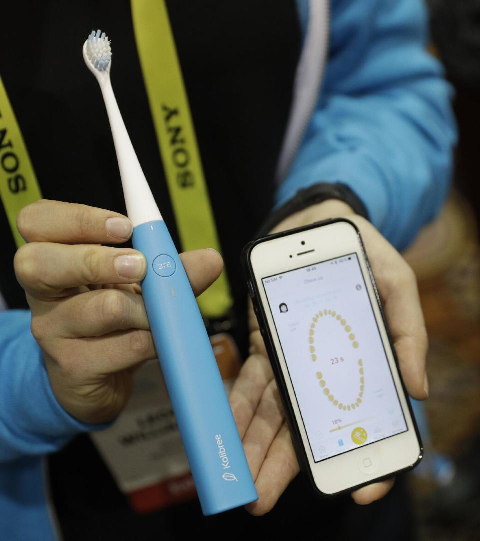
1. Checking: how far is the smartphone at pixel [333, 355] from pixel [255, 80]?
Approx. 149 mm
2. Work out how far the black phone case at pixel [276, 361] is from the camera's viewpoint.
Approx. 408 mm
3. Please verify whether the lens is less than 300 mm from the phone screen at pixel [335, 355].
No
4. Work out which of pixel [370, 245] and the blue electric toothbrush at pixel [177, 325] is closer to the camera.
The blue electric toothbrush at pixel [177, 325]
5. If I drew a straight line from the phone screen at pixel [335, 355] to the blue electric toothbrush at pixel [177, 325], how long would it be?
Approx. 91 mm
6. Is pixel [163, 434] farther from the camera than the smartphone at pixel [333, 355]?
Yes
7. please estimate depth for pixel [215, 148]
Approx. 443 mm
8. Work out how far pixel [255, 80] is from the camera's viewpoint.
Approx. 459 mm
